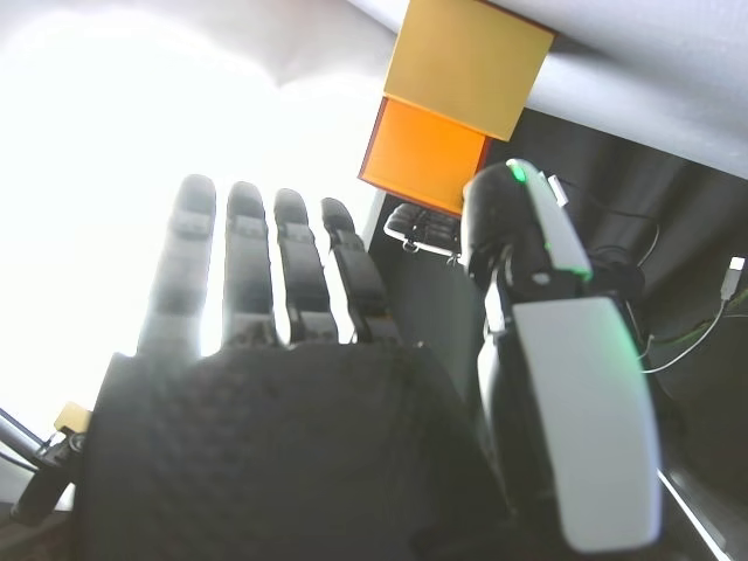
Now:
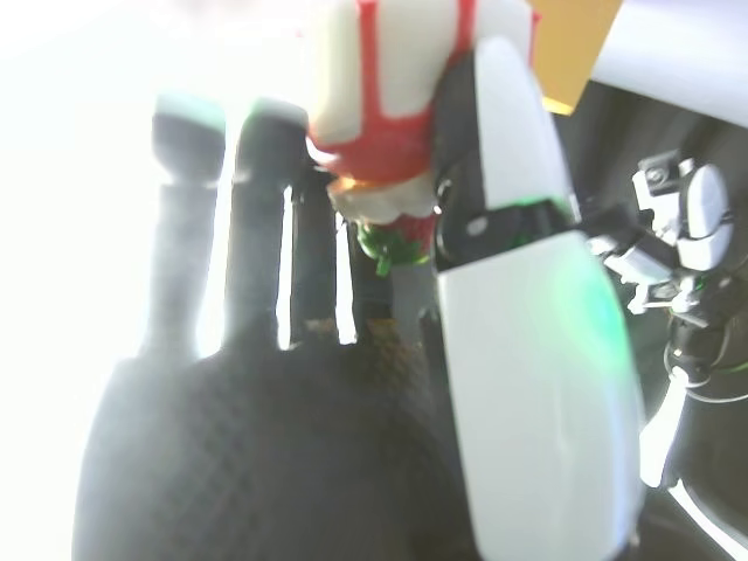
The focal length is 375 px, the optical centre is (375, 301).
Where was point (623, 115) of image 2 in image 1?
[619, 160]
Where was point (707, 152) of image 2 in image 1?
[692, 194]
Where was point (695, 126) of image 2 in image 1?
[681, 172]
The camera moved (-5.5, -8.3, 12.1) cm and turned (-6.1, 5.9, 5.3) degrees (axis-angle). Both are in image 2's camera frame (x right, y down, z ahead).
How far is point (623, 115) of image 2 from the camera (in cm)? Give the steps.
Same point in image 1: (619, 160)
Lens distortion: too large to triangulate
Estimated depth ≈ 69.4 cm
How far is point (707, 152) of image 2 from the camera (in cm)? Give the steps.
Same point in image 1: (692, 194)
Lens distortion: too large to triangulate
Estimated depth ≈ 63.4 cm
